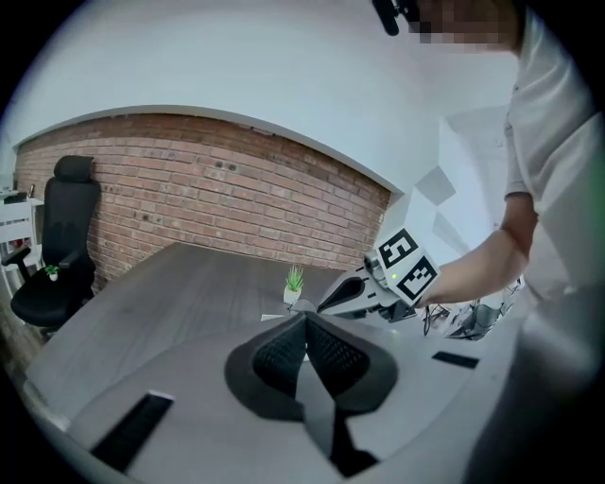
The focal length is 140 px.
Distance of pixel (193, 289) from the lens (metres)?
0.370 metres.

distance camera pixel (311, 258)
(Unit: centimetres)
92.6 centimetres.

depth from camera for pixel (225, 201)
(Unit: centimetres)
69.4 centimetres.

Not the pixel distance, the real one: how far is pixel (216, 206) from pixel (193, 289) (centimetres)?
48.2 centimetres.

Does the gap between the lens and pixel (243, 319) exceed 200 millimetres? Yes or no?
Yes.

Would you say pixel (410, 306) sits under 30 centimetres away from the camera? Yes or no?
Yes.

